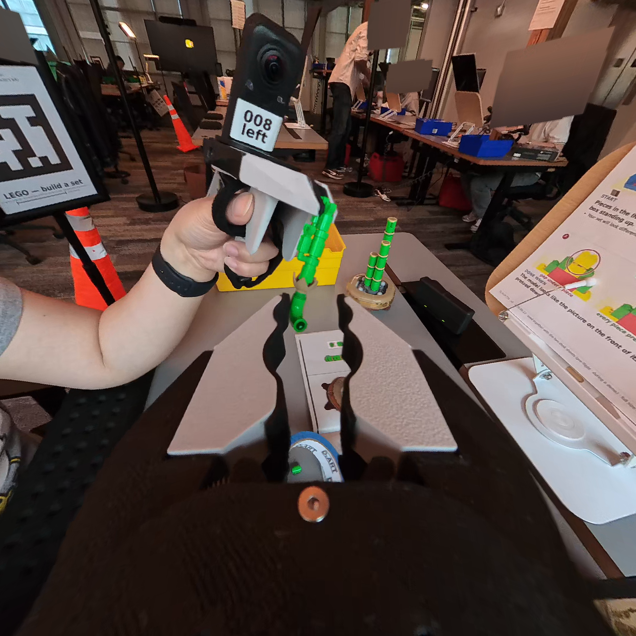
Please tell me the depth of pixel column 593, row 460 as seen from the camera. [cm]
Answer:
35.6 cm
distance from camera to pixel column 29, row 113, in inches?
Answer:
23.2 in
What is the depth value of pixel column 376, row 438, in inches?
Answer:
2.6 in
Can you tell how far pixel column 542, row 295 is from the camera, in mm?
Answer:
333 mm
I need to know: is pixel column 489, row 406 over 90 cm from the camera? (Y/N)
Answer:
N
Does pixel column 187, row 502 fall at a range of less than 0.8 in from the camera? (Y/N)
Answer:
N
